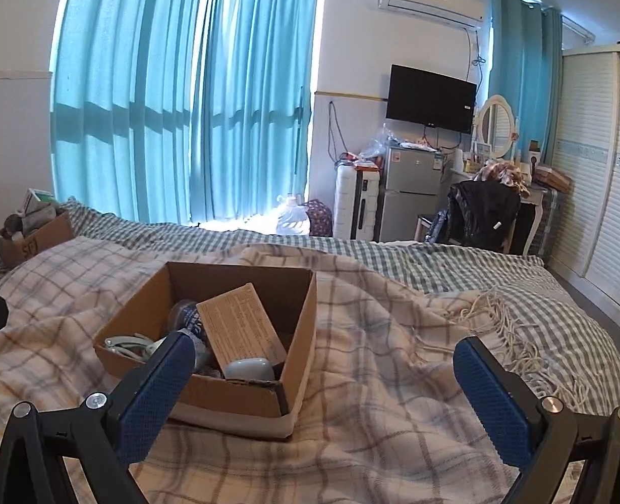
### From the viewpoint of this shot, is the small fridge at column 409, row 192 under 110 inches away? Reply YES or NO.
YES

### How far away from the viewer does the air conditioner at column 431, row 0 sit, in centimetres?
166.7 centimetres

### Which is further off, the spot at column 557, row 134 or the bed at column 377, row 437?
The spot at column 557, row 134

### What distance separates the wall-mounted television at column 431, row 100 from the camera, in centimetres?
205.9 centimetres

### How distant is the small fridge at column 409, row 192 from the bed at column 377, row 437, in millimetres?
1996 millimetres

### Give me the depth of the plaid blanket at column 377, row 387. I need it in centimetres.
34.0 centimetres

